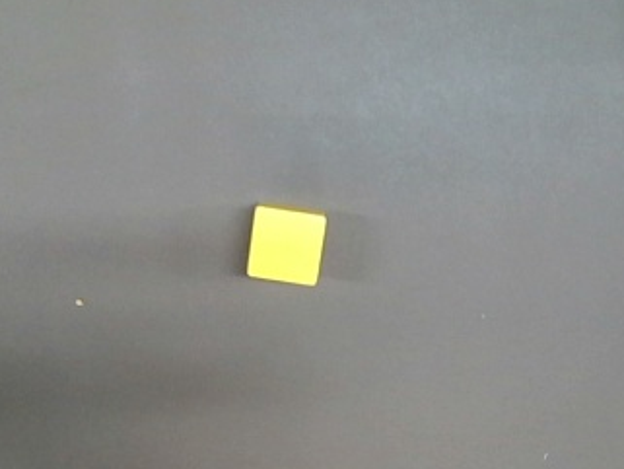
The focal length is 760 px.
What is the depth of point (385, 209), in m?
0.56
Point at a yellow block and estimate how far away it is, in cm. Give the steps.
Position in the image: (288, 236)
Edge pixels: (250, 240), (322, 249)
Size in pixels = √((322 - 250)² + (249 - 240)²) = 73 px
Actual size ≈ 5.0 cm
Depth = focal length · actual size / size in pixels = 760 · 5.0 / 73 = 52.1 cm
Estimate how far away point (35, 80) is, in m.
0.54
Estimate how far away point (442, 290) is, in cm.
57.7
